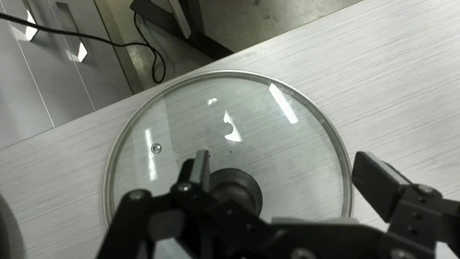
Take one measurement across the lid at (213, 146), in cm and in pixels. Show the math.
Actual span ≈ 23.7 cm
Edge pixels: (113, 146), (343, 146)
Span in the image = 343 - 113 = 230 px
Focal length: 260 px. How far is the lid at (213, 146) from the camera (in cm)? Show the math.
Distance = focal length × actual span / span in the image = 260 × 23.7 / 230 = 26.8 cm
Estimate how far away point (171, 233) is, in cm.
11.4
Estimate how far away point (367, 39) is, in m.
0.277
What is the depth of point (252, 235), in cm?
8.3
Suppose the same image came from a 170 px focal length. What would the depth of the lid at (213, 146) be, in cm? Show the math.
Distance = focal length × actual span / span in the image = 170 × 23.7 / 230 = 17.5 cm
